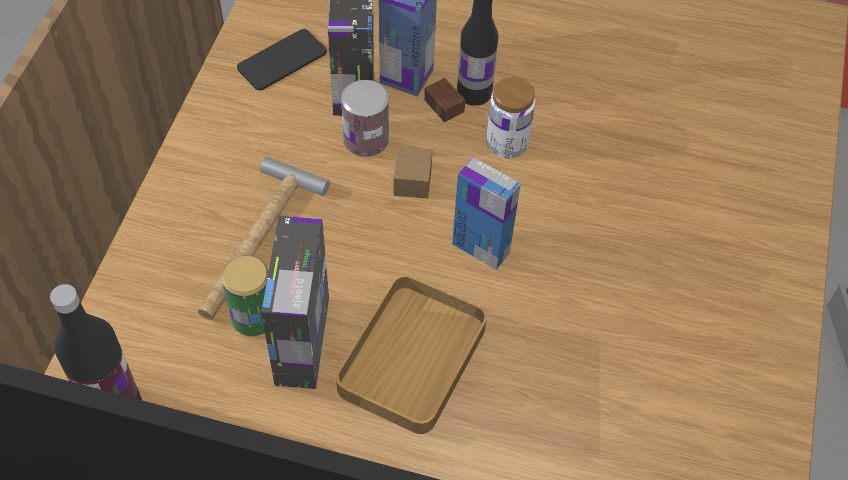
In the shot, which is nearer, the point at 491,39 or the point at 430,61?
the point at 491,39

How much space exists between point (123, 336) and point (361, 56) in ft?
1.824

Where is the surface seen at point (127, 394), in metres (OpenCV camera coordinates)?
(-0.394, 0.205, 1.512)

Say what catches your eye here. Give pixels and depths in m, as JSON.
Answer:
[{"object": "tray", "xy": [411, 353], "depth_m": 1.637}, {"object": "box", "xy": [485, 212], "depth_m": 1.626}]

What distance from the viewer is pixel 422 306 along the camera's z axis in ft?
5.515

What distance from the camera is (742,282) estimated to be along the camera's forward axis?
1.722 meters

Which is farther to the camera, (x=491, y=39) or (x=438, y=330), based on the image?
(x=491, y=39)

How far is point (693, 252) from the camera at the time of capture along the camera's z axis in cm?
175.0

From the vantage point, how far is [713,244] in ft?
5.773

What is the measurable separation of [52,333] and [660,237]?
109.7 centimetres

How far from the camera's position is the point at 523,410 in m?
1.594

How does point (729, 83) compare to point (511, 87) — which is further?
point (729, 83)

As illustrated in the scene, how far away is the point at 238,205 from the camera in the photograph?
177.8 centimetres

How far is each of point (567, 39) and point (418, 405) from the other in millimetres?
755

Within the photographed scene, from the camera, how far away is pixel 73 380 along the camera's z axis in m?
1.440

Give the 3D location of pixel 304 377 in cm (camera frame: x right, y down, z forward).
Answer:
(-16.6, 19.1, 157.6)

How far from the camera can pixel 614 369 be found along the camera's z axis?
1.634 meters

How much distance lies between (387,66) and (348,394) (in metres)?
0.590
